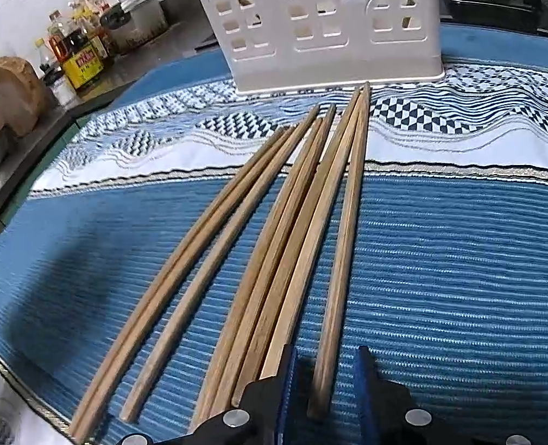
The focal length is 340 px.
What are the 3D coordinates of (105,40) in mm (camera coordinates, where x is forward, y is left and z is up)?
(913, 587, 633)

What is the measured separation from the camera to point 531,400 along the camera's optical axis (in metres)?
0.083

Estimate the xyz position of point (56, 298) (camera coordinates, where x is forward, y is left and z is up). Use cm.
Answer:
(21.0, 16.7, -4.9)

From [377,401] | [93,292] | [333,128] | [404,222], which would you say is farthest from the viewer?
[333,128]

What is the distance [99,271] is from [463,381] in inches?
8.78

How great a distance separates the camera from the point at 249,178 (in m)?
0.208

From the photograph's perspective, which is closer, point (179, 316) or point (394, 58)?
point (179, 316)

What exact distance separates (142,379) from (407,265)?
135 mm

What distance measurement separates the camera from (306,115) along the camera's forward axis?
0.246m

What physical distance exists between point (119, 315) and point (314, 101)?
0.688 feet

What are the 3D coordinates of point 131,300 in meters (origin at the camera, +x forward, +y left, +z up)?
(0.181, 0.085, -0.043)

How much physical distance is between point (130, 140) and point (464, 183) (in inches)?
12.40

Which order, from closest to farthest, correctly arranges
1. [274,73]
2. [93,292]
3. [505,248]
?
[505,248] → [93,292] → [274,73]

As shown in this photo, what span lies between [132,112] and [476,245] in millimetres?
419

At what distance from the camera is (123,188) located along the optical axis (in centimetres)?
26.9

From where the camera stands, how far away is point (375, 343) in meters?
0.121

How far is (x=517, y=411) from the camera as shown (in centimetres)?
8.3

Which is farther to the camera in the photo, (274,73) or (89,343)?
(274,73)

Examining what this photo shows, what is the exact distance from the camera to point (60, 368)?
0.548 feet

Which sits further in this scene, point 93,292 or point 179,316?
point 93,292

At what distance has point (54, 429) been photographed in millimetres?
144

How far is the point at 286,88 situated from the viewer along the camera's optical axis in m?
0.288

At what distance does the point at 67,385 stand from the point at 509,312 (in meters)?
0.238
